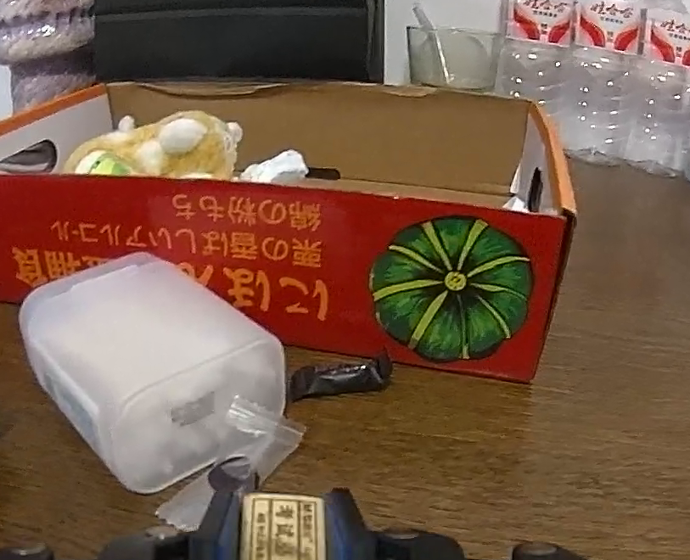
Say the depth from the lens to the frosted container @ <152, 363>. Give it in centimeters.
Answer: Looks like 18.2 centimeters.
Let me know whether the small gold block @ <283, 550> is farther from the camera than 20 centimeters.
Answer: no
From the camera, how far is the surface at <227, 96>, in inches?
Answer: 17.6 inches.
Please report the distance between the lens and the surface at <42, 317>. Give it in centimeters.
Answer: It's about 20.2 centimeters away.
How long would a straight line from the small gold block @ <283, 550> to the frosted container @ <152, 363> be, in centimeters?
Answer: It's about 9.3 centimeters.
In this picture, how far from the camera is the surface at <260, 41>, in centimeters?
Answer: The surface at <260, 41> sits about 50.4 centimeters away.
